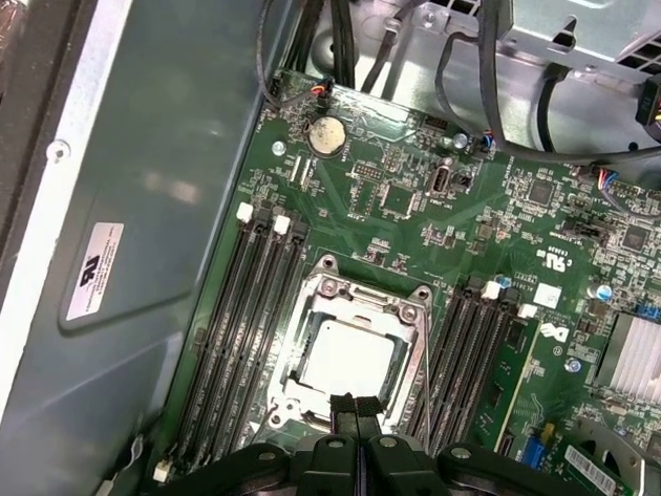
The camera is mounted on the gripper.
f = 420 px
Say the depth of the point at 39,225.

85 mm

Is the point at 460,87 further away from the camera than the point at 122,335?

Yes

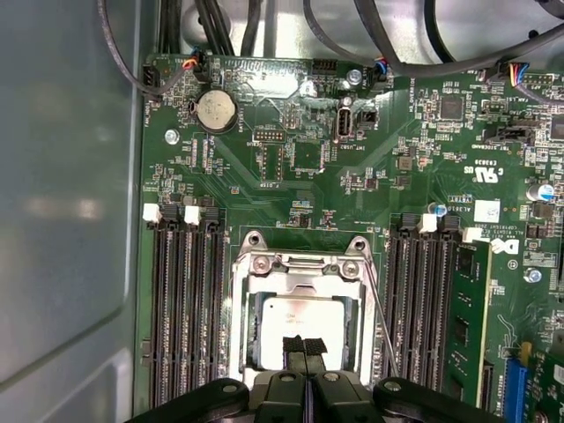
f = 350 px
Say the depth of the point at 119,120.

167 mm

Is the point at 68,198 further away from the camera than the point at 405,205?

No

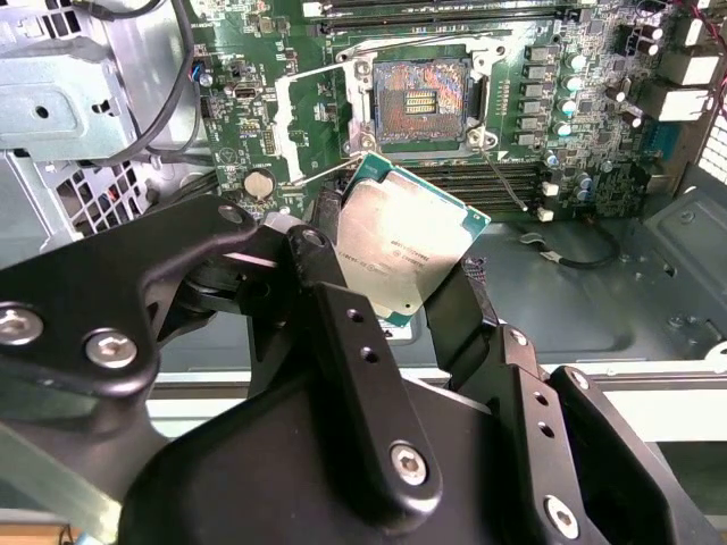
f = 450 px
Say the depth of the point at 290,303.

105 mm

Is the point at 671,132 further away from the camera than the point at 350,326?

Yes

